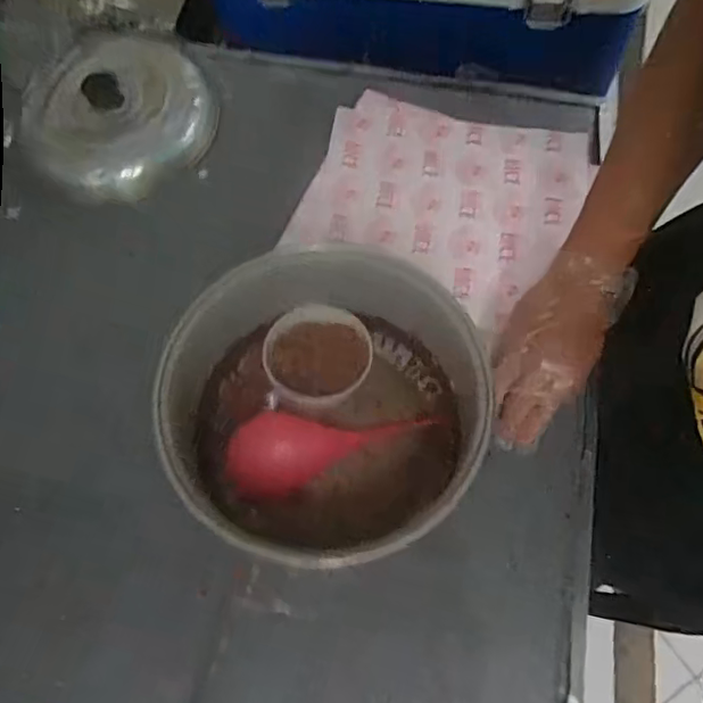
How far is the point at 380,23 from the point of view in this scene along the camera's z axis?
0.72 metres

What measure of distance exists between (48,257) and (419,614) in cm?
50.9

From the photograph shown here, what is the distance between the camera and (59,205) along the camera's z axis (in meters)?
0.68

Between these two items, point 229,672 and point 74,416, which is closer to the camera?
point 229,672

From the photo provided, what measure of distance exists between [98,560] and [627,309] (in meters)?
0.46

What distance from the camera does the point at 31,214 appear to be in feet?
2.21

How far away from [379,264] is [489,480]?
0.21 metres

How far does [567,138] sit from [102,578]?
607 mm

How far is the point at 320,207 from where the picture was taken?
0.67 meters

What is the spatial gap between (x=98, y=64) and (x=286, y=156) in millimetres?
218

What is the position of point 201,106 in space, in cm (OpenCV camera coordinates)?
(-16.2, -26.5, 70.2)

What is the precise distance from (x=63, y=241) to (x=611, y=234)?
21.09 inches

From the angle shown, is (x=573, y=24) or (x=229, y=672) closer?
(x=229, y=672)

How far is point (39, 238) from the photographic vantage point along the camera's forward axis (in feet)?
2.22

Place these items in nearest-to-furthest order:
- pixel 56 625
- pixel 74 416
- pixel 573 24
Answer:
1. pixel 56 625
2. pixel 74 416
3. pixel 573 24

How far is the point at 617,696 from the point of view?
1.18 meters

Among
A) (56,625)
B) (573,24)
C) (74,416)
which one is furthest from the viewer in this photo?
(573,24)

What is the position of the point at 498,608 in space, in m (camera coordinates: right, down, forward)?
(0.118, 0.206, 0.521)

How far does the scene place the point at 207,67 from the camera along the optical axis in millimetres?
740

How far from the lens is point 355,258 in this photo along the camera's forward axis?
0.50 metres

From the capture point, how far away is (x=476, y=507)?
1.827 ft

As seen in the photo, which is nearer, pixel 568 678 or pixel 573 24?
pixel 568 678

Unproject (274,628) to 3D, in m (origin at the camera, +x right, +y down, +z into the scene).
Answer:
(-0.060, 0.218, 0.510)
